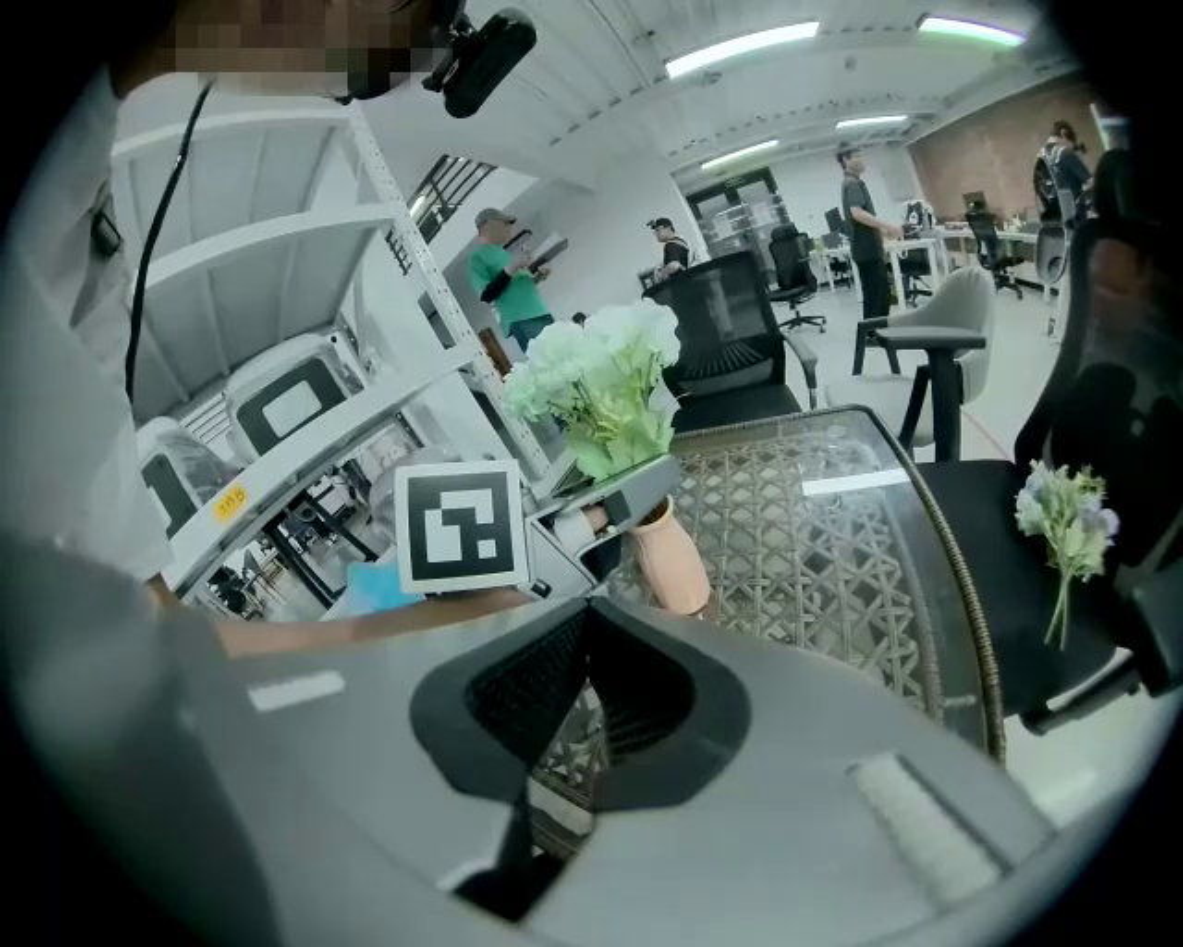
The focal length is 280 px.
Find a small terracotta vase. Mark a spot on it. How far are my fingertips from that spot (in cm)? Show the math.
Where the fingertips would meet: at (576, 594), depth: about 10.7 cm
Small terracotta vase: at (671, 563), depth: about 22.9 cm
Ahead = object depth - fingertip depth = 22.9 - 10.7 = 12.2 cm
Right of the fingertips: about 7.4 cm
Down from the fingertips: about 3.3 cm
Total distance = sqrt(ahead^2 + right^2 + down^2) = sqrt(12.2^2 + 7.4^2 + 3.3^2) = 14.6 cm
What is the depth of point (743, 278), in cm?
84.3
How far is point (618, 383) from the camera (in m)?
0.185
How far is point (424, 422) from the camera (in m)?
1.002
